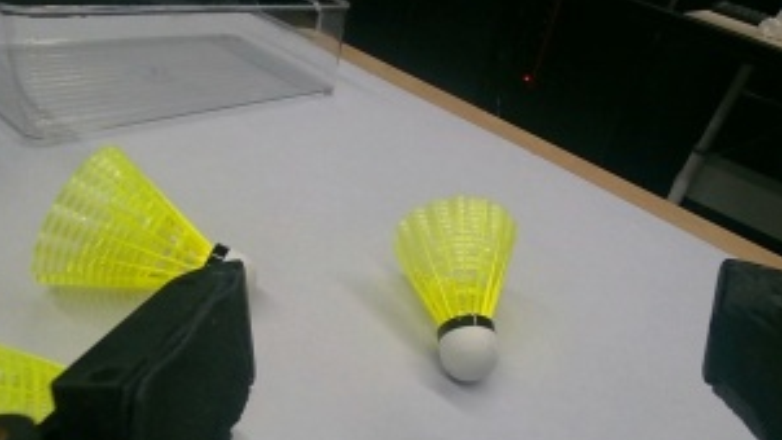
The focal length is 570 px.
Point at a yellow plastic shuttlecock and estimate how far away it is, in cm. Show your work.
Position in the image: (459, 231)
Opposite edges: (437, 354), (461, 195)
Size in the image = √((461 − 437)² + (354 − 195)²) = 161 px
Actual size ≈ 7.6 cm
Distance = focal length × actual size / size in the image = 570 × 7.6 / 161 = 26.9 cm
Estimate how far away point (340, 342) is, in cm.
25.5
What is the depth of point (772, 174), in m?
1.559
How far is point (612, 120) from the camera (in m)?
1.789
